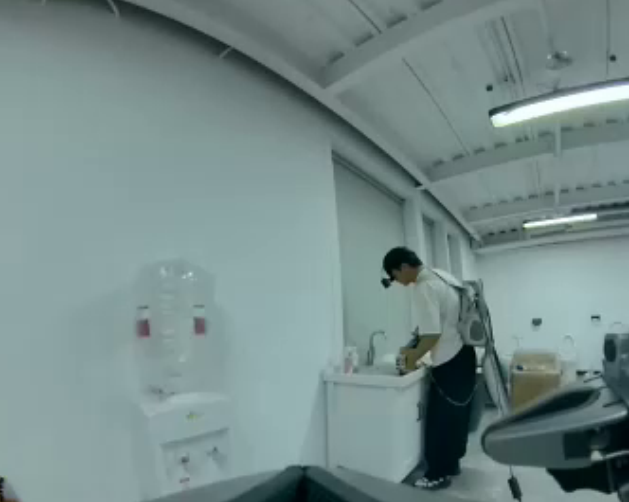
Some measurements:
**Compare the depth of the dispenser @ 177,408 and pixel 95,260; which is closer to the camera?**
The dispenser @ 177,408 is closer to the camera.

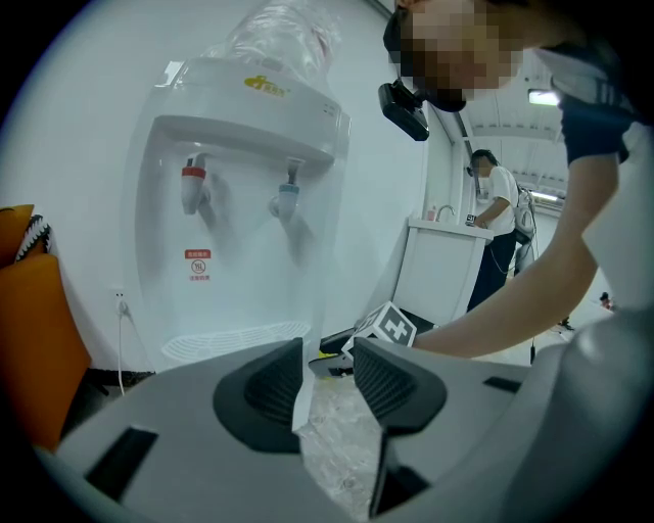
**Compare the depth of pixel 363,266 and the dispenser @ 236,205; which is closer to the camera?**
The dispenser @ 236,205 is closer to the camera.

